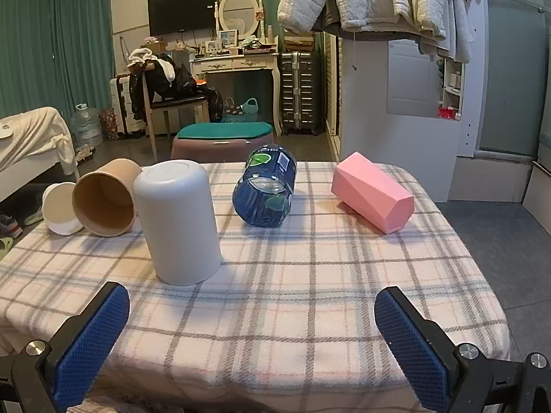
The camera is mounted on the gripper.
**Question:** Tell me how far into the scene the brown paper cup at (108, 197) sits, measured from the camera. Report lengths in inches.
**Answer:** 15.6 inches

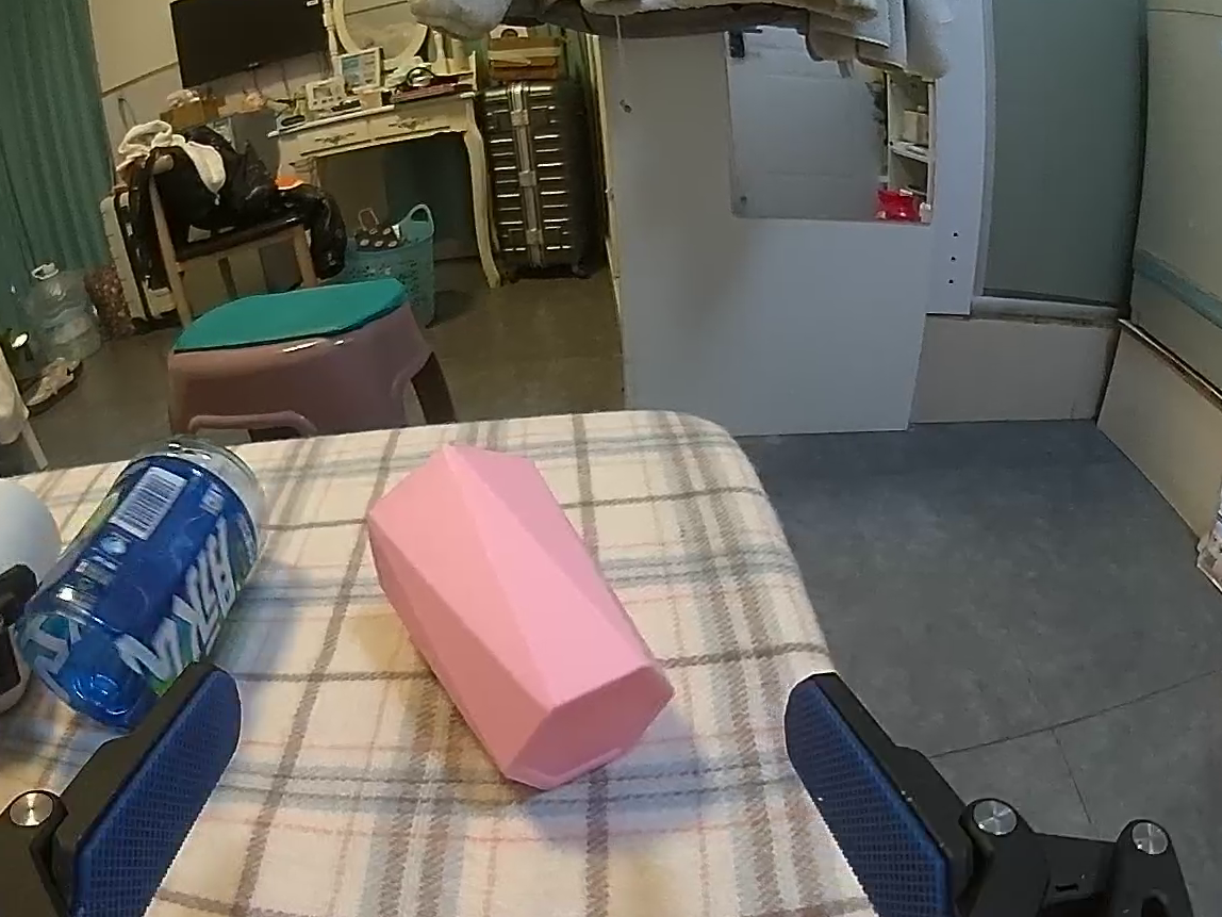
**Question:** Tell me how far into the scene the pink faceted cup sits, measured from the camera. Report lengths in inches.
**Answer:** 6.6 inches

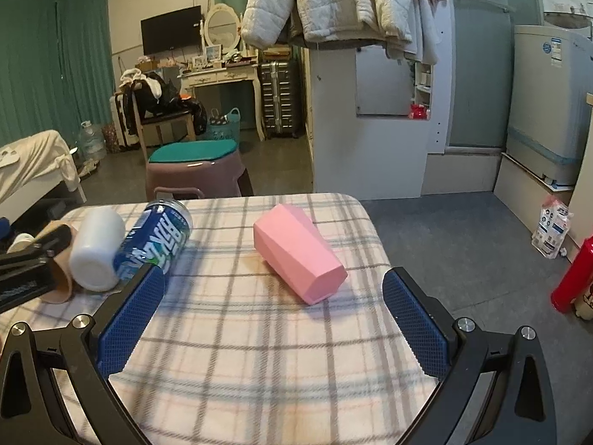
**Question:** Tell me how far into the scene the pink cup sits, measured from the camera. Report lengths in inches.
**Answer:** 9.2 inches

